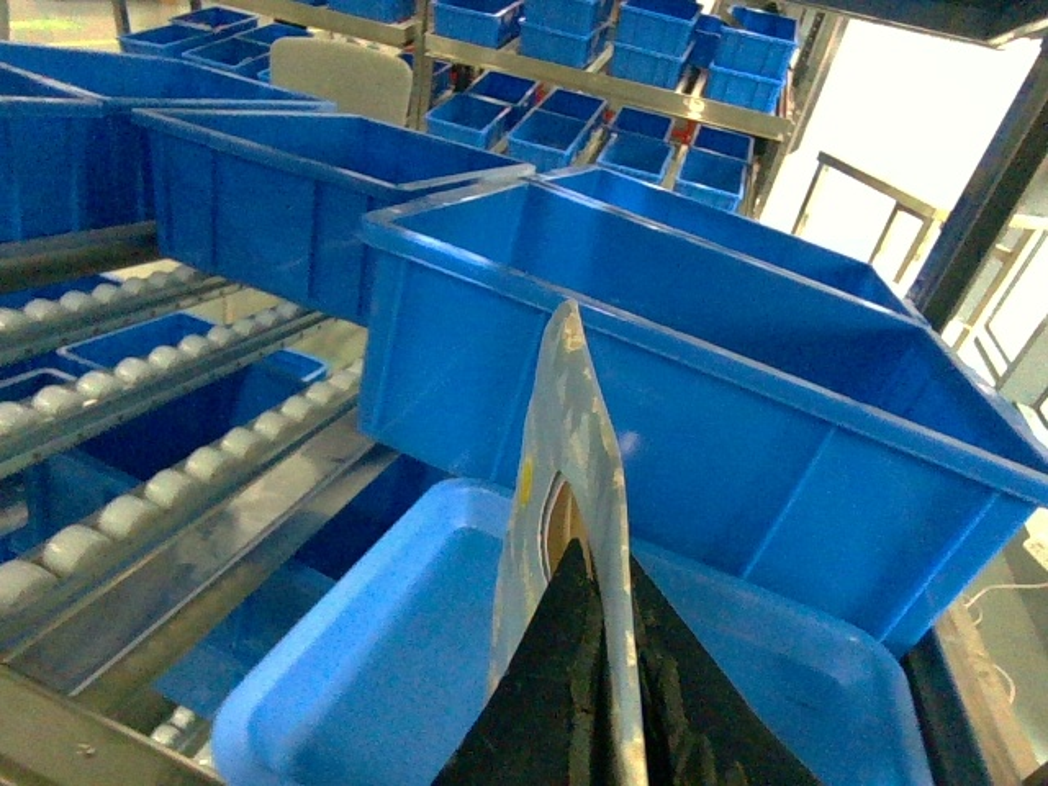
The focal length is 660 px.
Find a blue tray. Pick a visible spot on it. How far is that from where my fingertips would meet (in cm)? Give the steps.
Where the fingertips would meet: at (592, 553), depth ≈ 10.1 cm
Blue tray: at (750, 377), depth ≈ 37.7 cm
Forward = object depth - fingertip depth = 37.7 - 10.1 = 27.6 cm
Right of the fingertips ≈ 11.6 cm
Down from the fingertips ≈ -3.9 cm
Distance = √(forward² + right² + down²) = √(27.6² + 11.6² + (-3.9)²) = 30.2 cm
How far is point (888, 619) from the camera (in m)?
0.432
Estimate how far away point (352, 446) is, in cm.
56.9
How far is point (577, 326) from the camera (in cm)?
12.7
